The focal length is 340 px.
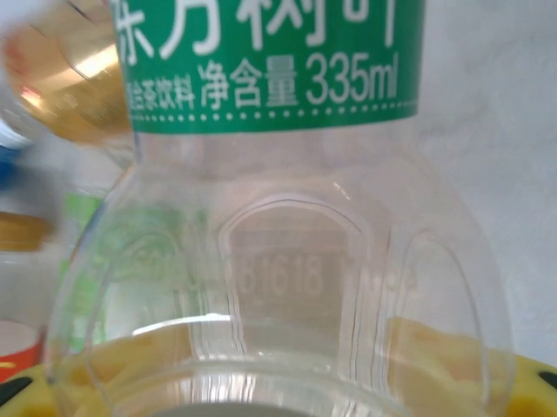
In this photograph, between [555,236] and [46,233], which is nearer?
[555,236]

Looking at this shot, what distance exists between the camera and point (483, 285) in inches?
6.66

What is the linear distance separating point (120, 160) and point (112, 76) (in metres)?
0.07

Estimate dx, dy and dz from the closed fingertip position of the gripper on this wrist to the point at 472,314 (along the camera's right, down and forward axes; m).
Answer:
(0.097, 0.017, 0.076)

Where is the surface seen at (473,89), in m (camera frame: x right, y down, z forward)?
(0.100, -0.061, 0.171)

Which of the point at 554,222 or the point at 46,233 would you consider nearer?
the point at 554,222

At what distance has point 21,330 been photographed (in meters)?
0.23

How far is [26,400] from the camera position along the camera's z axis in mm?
56

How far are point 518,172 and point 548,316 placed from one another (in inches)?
2.81

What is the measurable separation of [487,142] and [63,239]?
0.833 ft

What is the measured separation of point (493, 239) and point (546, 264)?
0.03 metres

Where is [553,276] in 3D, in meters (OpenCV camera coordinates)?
(0.135, 0.032, 0.164)

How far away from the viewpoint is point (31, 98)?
153 mm

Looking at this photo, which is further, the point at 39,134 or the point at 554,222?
the point at 39,134

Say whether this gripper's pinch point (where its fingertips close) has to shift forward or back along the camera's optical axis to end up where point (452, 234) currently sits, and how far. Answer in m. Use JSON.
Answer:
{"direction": "forward", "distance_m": 0.078}

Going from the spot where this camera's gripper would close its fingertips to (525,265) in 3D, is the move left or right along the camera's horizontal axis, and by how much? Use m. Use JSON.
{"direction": "right", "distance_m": 0.122}

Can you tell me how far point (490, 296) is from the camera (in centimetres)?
16.9

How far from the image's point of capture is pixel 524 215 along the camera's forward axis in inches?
6.54

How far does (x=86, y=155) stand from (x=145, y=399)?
19.9 cm

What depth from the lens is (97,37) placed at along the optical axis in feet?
0.46

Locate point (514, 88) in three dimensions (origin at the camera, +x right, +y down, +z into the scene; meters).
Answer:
(0.119, -0.060, 0.167)

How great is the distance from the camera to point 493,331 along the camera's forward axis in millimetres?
168

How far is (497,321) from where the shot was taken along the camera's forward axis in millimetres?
168

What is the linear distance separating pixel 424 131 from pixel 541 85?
5.8cm

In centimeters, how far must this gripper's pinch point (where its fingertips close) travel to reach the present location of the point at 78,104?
13.8
